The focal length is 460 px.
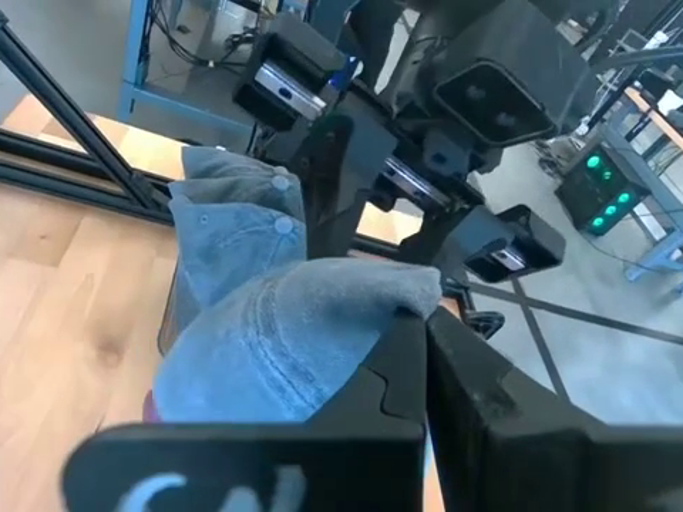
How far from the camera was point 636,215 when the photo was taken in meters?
3.178

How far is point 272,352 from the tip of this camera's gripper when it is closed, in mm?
37

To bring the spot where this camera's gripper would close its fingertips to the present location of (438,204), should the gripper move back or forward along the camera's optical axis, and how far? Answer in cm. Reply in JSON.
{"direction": "forward", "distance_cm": 13.4}

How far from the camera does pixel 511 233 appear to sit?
0.239m

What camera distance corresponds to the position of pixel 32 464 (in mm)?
402

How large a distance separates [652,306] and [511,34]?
3.412 meters

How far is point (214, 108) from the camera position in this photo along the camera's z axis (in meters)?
2.035

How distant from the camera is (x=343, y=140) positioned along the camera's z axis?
212mm

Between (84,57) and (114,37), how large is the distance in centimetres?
26.6

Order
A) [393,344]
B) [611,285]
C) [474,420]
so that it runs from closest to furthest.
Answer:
[474,420] → [393,344] → [611,285]

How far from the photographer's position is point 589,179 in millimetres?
3221

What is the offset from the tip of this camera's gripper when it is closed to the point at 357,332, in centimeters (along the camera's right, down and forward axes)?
(-1.3, 0.1, 0.5)

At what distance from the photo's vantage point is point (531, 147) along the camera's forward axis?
152.70 inches

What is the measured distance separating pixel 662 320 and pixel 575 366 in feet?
3.812

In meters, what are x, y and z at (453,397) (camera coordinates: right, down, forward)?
(0.017, 0.022, 0.072)

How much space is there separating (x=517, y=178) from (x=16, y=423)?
11.096ft

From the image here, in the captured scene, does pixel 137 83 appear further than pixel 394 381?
Yes

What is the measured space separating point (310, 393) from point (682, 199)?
3.633 metres

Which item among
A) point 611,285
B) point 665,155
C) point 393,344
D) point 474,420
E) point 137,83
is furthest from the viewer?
point 665,155

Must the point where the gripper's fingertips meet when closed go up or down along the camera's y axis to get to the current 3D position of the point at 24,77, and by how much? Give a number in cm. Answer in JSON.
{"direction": "up", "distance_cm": 19.7}

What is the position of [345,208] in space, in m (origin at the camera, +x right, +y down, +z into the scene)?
(0.002, -0.021, 0.209)

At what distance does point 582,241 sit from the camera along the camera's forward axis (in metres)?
3.112

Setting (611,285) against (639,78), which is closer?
(611,285)

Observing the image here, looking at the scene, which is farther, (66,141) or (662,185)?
(662,185)

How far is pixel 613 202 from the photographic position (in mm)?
3026

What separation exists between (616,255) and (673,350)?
30.52 inches

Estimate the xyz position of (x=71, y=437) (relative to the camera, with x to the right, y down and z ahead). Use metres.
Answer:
(-0.241, 0.163, 0.428)
